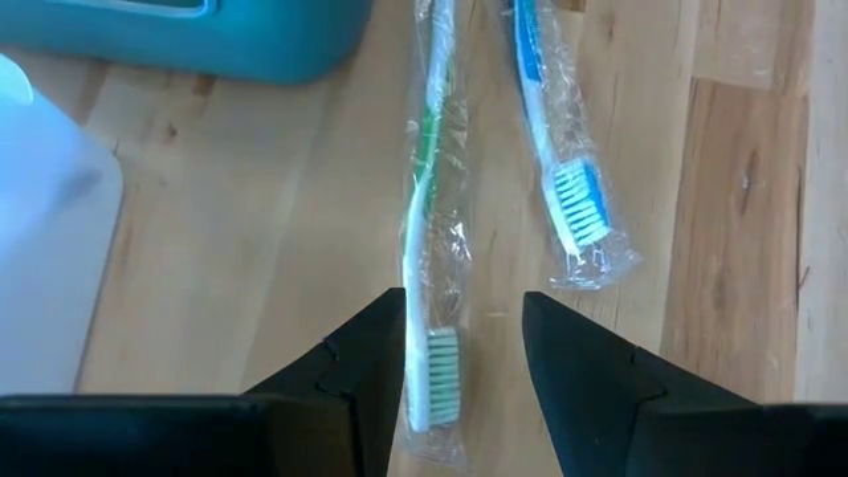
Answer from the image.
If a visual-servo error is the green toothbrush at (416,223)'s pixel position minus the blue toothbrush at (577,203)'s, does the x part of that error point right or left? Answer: left
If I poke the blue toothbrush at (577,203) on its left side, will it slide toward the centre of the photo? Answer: no
